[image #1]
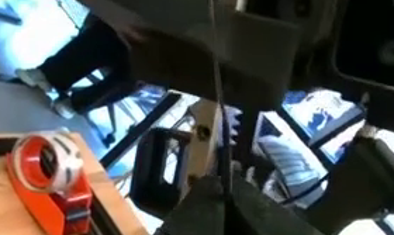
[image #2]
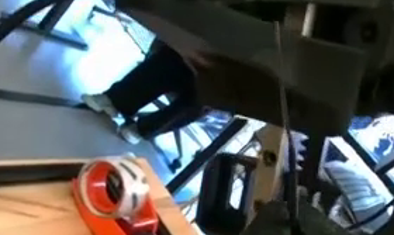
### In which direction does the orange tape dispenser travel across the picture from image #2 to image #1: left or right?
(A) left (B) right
(A)

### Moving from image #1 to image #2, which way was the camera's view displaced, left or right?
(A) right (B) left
(B)

